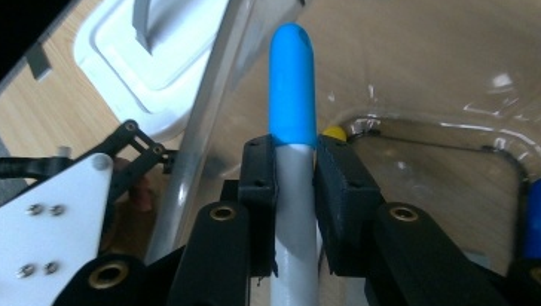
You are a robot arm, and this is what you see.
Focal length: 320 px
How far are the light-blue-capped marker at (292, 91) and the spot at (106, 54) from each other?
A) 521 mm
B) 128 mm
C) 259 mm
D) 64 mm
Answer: C) 259 mm
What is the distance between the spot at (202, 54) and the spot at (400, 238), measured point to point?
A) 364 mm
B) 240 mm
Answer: B) 240 mm
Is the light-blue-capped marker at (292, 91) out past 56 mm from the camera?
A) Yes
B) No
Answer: A) Yes
